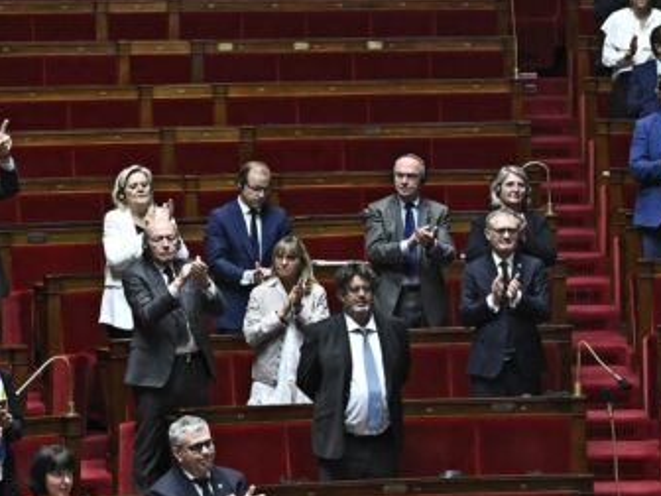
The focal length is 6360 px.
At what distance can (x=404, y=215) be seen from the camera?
17.0 m

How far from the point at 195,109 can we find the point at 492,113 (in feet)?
3.33

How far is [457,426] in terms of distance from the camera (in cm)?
1570

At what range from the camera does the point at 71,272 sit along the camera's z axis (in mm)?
17774

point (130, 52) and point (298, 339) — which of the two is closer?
point (298, 339)

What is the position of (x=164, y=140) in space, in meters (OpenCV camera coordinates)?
(-0.50, -0.32, 19.14)

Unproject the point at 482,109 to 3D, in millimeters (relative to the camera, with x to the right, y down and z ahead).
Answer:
(492, -447, 20507)

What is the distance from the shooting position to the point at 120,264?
16191 millimetres

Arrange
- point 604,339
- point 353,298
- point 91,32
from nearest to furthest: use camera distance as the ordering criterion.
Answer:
1. point 353,298
2. point 604,339
3. point 91,32

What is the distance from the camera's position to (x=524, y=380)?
645 inches

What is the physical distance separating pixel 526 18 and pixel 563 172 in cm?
313

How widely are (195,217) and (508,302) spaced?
2.39 meters

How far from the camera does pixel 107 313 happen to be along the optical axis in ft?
53.9

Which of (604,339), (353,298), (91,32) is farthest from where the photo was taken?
(91,32)

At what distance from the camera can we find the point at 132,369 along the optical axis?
1555 centimetres

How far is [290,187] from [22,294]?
159 cm

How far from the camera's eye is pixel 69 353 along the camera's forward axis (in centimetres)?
1703

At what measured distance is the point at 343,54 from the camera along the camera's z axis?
2128cm

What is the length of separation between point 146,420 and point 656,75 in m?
4.19

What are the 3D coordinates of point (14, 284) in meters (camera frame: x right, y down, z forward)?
(-0.88, 0.10, 17.67)

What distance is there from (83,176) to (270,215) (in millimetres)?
2281

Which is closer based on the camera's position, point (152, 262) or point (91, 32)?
point (152, 262)
